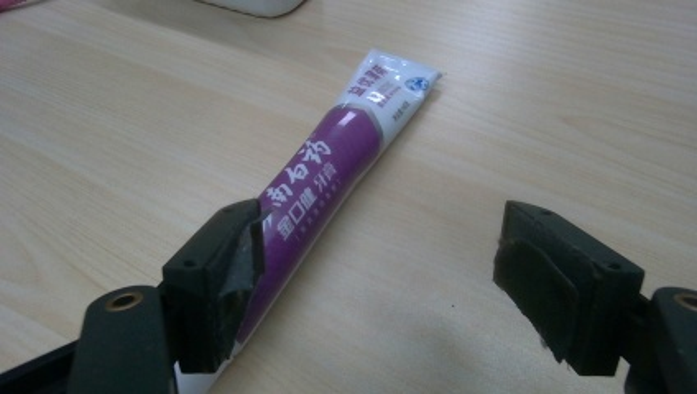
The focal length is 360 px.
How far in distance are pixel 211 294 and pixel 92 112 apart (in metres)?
0.202

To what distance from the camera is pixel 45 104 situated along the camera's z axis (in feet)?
0.702

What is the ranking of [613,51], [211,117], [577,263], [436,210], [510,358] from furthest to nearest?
1. [613,51]
2. [211,117]
3. [436,210]
4. [510,358]
5. [577,263]

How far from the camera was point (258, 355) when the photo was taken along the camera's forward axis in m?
0.132

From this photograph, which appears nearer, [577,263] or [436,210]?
[577,263]

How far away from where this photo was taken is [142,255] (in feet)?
0.511

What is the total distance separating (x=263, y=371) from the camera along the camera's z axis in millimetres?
129

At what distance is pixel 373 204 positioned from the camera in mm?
166

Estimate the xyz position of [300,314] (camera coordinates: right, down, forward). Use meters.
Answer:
(-0.019, 0.046, 0.139)

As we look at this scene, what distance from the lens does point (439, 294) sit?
5.59 inches

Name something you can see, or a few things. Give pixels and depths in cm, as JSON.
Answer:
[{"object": "purple toothpaste tube", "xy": [329, 173], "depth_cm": 14.3}]

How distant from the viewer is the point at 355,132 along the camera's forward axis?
0.158 metres

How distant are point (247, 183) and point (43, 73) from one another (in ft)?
0.575

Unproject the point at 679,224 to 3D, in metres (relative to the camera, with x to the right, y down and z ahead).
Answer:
(0.145, 0.012, 0.155)

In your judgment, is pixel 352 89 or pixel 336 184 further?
pixel 352 89

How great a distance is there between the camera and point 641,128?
187 mm

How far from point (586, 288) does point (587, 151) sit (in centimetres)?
14.3

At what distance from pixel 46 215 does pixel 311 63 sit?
0.163 metres
